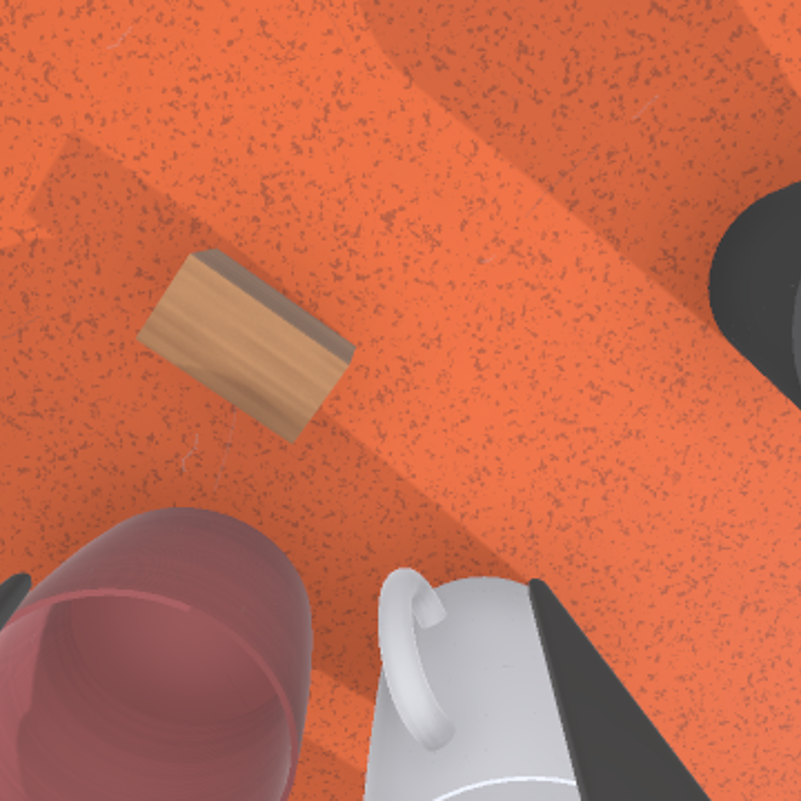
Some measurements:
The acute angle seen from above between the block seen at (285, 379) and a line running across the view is 36°.
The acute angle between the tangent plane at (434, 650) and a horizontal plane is 87°.
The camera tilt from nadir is 14°.
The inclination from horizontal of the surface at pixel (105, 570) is 89°.
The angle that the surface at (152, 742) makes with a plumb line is 7°.
